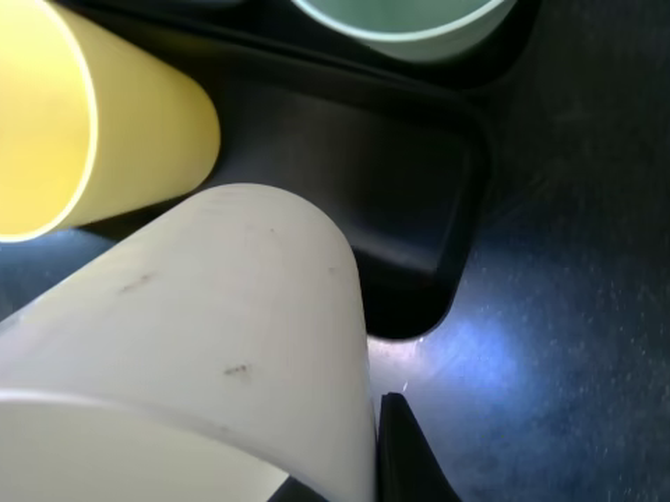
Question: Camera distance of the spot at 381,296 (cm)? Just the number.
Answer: 20.8

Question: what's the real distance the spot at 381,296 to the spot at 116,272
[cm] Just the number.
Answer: 13.8

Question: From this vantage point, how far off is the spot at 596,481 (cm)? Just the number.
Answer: 19.5

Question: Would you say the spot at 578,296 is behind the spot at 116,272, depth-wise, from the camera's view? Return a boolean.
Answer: true

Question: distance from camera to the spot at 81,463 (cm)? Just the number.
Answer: 9.9

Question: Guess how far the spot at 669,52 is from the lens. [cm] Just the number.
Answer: 16.5

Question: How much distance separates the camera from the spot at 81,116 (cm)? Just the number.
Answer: 19.3

